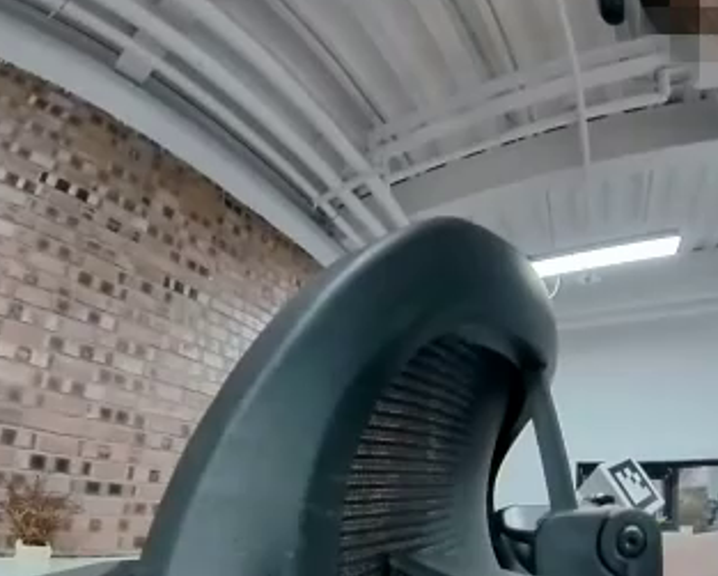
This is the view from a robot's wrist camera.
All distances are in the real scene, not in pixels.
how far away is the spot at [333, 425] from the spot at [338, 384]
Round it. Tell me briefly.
~1 centimeter
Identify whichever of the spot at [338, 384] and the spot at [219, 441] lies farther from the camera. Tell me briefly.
The spot at [338, 384] is further away.
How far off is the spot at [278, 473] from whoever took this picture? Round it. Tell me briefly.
Around 7 centimeters.
